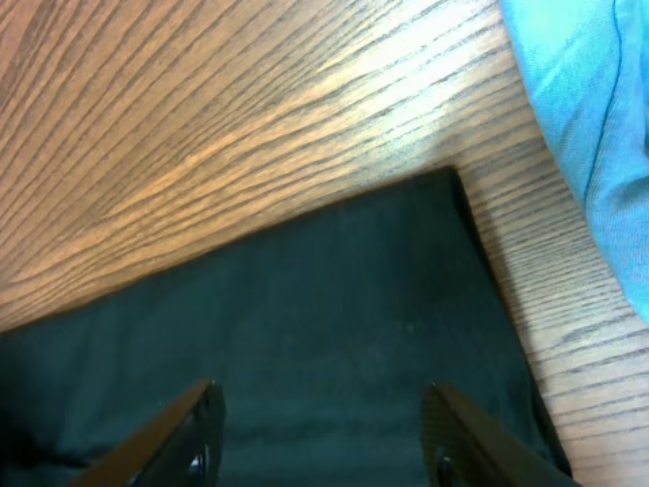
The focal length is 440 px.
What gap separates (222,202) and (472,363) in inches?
6.38

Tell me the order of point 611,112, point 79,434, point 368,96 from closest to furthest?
point 611,112, point 368,96, point 79,434

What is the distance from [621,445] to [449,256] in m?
0.14

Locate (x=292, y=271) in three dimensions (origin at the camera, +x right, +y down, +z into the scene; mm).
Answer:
(-18, 16, 247)

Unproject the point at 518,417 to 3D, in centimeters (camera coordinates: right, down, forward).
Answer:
(10.3, 9.2, 23.2)

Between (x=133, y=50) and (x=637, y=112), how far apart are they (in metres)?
0.23

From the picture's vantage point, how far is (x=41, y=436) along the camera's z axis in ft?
1.34

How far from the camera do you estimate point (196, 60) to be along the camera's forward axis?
0.22 metres

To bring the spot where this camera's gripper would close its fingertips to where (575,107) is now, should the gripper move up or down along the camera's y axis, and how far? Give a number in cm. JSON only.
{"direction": "up", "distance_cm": 8.1}

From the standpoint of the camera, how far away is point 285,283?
0.825 feet

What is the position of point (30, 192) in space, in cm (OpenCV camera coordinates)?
(-20.6, -3.6, 30.3)

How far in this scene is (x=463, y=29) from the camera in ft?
0.58

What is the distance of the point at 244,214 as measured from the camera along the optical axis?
24.8 centimetres

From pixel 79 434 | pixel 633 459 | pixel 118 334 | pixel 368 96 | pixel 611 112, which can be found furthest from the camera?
pixel 79 434

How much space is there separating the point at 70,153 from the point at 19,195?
2.72 inches

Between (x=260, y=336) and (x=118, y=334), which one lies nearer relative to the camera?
(x=260, y=336)

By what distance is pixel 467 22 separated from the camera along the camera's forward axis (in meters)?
0.17

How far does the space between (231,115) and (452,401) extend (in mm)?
188

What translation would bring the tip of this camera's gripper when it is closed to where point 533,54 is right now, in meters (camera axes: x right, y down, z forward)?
(0.072, -0.099, 0.053)

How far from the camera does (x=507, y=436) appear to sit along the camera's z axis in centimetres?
6.6

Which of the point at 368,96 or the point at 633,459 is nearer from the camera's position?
the point at 368,96

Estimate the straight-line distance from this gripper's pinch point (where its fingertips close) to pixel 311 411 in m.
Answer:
0.19

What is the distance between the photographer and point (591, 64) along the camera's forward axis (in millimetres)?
143

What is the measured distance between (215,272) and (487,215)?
160 millimetres

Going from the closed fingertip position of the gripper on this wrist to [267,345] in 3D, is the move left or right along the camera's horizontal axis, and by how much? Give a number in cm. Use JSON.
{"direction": "left", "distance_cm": 3.4}

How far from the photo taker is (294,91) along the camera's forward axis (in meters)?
0.21

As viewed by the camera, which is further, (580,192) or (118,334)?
(118,334)
